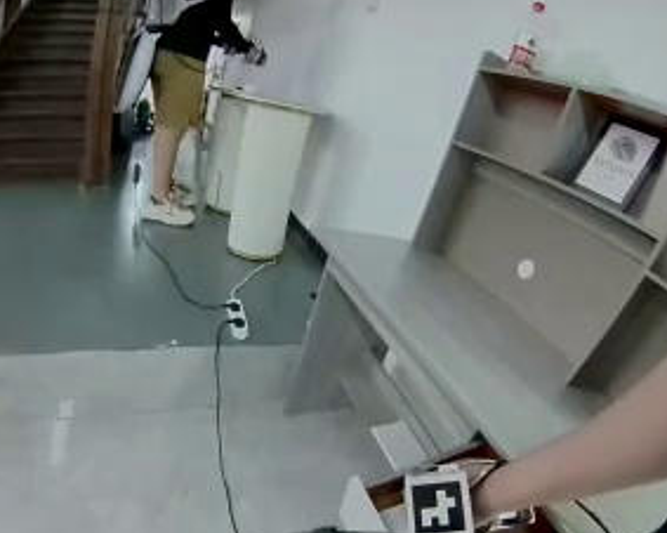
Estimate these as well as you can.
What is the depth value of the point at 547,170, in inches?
30.1
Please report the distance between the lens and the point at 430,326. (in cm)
69.0
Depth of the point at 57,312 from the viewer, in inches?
40.9
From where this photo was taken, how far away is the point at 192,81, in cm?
172.1
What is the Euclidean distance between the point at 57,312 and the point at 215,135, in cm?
145.8
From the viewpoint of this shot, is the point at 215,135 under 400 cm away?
yep
